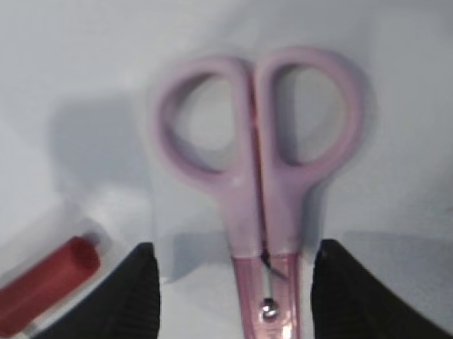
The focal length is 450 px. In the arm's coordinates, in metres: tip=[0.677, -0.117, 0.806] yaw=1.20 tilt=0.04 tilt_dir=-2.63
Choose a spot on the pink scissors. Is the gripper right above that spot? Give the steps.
Pink scissors: pixel (259, 195)
Spot straight below the gripper: (234, 248)
Gap right in the picture ~ 0.007 m
Gap up in the picture ~ 0.015 m
Picture right, in the arm's axes = (cos(yaw), sin(yaw)) = (cos(1.20), sin(1.20)) = (0.362, 0.932)
Picture up, in the arm's axes = (-sin(yaw), cos(yaw)) = (-0.932, 0.362)
Move = gap right * picture right + gap up * picture up = 0.007 * (0.362, 0.932) + 0.015 * (-0.932, 0.362) = (-0.011, 0.012) m
Target = tip + move = (0.677, -0.117) + (-0.011, 0.012) = (0.666, -0.105) m
Length of the move = sqrt((-0.011)**2 + 0.012**2) = 0.016 m
Lined up (within 0.02 m)? 0.016 < 0.02, so yes
